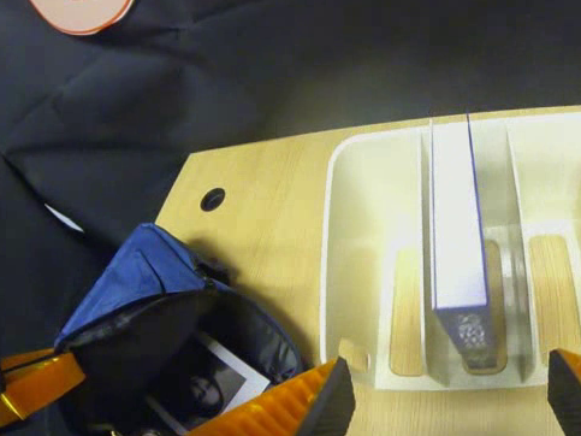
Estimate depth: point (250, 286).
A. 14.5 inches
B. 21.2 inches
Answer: B
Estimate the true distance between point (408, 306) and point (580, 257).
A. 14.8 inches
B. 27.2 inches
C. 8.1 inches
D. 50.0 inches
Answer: C
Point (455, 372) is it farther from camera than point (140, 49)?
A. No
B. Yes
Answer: A
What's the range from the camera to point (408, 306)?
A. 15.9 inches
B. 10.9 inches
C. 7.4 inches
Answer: A
